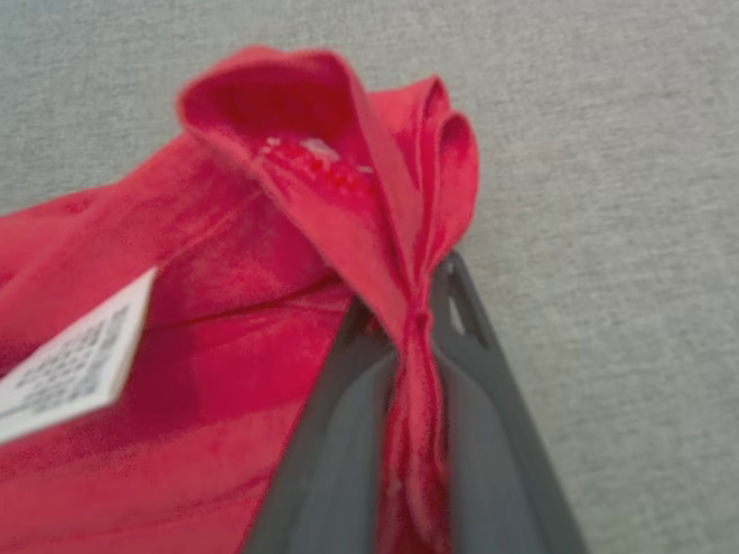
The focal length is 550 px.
Is the spot at <93, 19> more in the foreground than the spot at <64, 190>? Write 1 for yes and 0 for no. Answer: 0
How much farther from the viewer is the spot at <95, 143> than the spot at <501, 228>, in mm? Roughly is fine. Answer: 23
Which is closer: the spot at <661, 87>, the spot at <719, 318>? Answer: spot at <719, 318>
Between the spot at <501, 228> and the spot at <667, 269>, how far is it, in mm? Roughly is fine. Answer: 38
How far from the camera would you say the spot at <667, 269> is, in mm? Roughly is fine. Answer: 117
